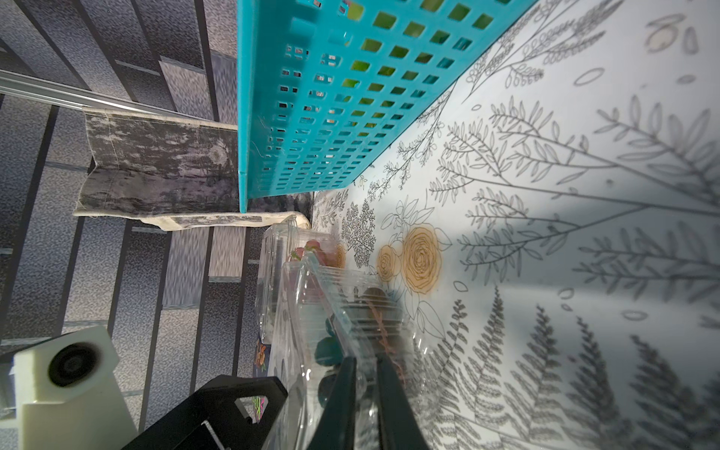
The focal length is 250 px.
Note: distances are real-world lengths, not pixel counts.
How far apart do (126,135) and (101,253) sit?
0.413 m

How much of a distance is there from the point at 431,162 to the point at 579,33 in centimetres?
7.9

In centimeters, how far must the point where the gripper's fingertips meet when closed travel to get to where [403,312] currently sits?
7.9

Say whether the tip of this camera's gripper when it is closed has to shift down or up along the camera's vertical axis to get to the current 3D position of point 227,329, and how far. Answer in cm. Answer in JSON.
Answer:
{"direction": "down", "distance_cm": 20.8}

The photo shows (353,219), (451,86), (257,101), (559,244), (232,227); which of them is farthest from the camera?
(232,227)

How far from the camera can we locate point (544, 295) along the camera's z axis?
9.2 centimetres

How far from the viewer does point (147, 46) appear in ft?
1.595

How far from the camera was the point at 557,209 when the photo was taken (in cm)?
9.1

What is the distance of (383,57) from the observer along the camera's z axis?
0.110 meters

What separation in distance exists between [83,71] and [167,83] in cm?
16.2

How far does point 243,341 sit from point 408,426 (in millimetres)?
759

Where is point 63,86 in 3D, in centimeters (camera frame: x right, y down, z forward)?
(-69.3, -30.2, 58.1)

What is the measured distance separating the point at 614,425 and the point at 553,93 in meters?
0.103

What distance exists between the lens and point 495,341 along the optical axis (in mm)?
108

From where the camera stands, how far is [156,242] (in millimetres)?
643

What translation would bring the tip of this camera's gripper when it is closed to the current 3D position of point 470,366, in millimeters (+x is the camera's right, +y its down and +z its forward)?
(50, 10, 23)

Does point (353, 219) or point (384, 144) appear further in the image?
point (353, 219)

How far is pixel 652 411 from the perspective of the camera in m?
0.066

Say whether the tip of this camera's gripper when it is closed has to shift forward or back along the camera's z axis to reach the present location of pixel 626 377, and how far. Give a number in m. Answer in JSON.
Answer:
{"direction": "back", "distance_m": 0.024}

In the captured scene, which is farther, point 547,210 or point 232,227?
point 232,227

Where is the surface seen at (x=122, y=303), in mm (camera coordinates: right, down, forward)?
(-576, 171, 601)

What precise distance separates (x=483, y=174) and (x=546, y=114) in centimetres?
3.2

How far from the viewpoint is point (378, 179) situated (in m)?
0.219

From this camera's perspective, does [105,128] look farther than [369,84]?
Yes

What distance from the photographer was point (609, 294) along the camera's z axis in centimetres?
7.6

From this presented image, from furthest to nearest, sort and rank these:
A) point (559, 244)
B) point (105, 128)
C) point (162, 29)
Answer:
point (162, 29), point (105, 128), point (559, 244)

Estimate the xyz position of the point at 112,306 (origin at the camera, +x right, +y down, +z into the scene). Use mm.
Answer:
(-591, 176, 593)
